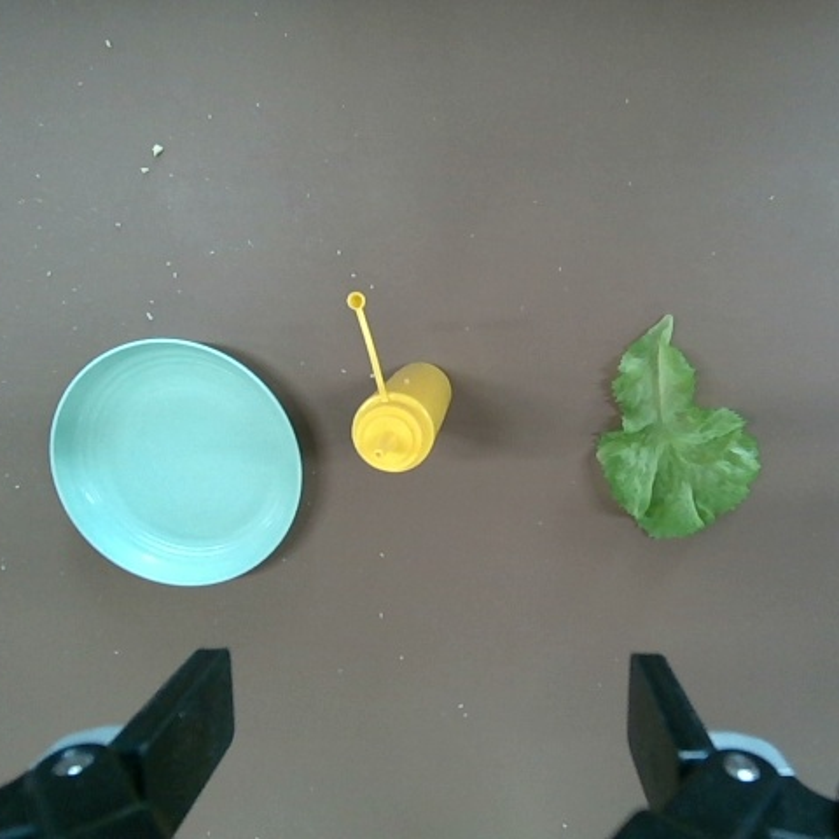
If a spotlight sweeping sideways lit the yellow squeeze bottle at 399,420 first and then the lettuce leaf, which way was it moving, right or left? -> Right.
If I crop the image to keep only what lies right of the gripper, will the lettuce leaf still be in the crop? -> Yes.
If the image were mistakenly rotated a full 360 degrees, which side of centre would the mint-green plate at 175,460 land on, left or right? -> Left.
